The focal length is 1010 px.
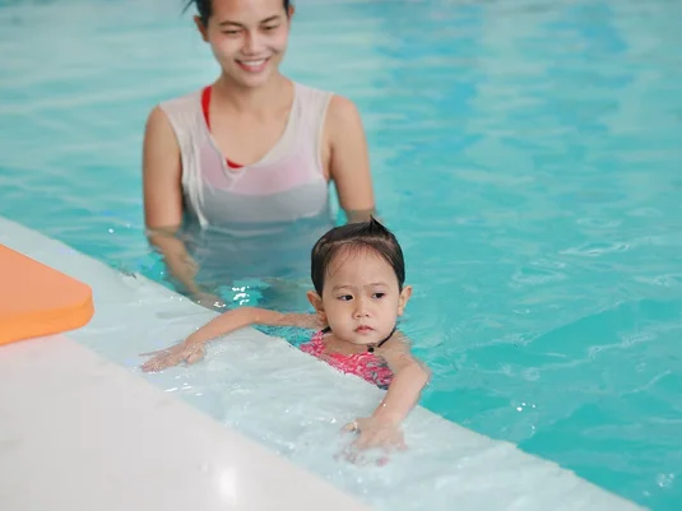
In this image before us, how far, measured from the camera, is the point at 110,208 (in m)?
4.66

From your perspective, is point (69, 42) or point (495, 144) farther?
point (69, 42)

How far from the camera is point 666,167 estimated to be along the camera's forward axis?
4.74 metres

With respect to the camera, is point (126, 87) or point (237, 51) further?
point (126, 87)

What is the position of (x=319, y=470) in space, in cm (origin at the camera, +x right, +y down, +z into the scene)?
(-4, 41, 190)

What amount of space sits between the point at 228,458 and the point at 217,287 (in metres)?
1.56

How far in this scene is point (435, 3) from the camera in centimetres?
975

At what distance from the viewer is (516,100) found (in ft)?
19.9

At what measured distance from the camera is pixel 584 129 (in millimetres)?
5394

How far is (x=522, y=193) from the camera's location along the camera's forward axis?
4.51 metres

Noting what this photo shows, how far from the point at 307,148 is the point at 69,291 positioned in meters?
1.27

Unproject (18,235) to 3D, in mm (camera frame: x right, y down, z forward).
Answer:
(-1036, -66, 3241)

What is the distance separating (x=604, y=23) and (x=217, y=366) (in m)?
6.78

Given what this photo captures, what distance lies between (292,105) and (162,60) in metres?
4.44

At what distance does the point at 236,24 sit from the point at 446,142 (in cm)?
241

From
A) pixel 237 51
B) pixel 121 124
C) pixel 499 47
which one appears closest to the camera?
pixel 237 51

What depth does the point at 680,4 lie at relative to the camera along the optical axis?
29.3 ft

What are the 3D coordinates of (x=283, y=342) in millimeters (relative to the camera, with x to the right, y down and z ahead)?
(-142, 215, 2498)

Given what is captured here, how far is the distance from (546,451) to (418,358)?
445 mm

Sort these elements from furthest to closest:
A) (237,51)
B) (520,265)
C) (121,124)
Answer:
1. (121,124)
2. (520,265)
3. (237,51)

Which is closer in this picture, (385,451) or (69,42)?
(385,451)

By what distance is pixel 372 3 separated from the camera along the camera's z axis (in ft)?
32.0

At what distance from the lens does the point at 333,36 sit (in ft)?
27.4
